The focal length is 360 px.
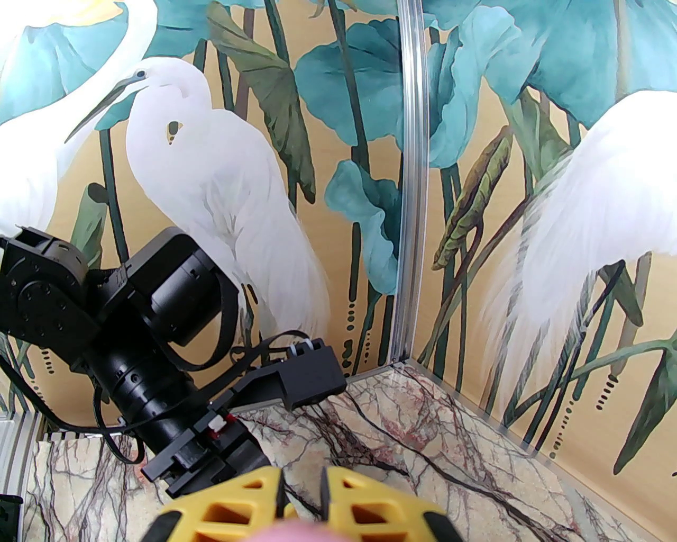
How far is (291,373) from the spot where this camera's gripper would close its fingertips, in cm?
13.8

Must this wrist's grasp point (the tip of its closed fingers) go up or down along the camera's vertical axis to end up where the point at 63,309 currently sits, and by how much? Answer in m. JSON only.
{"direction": "up", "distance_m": 0.029}

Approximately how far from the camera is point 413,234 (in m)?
0.637

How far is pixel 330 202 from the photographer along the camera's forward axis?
1.895ft

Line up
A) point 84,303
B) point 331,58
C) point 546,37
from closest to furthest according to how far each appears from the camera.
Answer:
point 84,303 → point 546,37 → point 331,58

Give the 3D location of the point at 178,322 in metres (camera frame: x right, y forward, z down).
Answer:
(-0.082, 0.221, 0.031)

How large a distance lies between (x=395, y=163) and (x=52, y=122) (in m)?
0.573

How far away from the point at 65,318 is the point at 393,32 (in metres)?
0.661

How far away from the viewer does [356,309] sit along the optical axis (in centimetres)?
66.3

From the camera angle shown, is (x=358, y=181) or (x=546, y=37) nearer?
(x=546, y=37)

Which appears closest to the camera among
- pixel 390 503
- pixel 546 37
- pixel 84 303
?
pixel 390 503

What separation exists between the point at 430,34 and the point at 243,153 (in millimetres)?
410

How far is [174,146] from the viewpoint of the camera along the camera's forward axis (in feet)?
1.492

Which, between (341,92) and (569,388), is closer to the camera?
(569,388)

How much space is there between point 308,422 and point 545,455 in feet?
1.282

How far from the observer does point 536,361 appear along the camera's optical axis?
0.421 m

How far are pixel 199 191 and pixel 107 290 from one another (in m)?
0.310

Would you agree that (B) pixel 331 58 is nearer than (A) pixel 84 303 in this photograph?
No

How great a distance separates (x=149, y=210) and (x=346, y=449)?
1.435 ft

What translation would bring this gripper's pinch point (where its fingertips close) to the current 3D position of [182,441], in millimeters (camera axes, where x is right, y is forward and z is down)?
(-68, 79, 42)

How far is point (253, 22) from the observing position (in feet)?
1.426

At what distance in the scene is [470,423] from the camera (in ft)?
1.568

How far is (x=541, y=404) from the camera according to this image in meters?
0.407

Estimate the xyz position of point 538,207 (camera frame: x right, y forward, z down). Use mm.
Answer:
(320, 397, -91)

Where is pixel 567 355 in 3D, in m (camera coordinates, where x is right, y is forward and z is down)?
(0.359, 0.368, 0.110)

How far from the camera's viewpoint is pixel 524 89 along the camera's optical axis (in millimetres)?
367

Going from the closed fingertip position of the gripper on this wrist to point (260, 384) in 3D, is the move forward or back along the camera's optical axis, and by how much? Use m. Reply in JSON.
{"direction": "forward", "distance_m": 0.138}
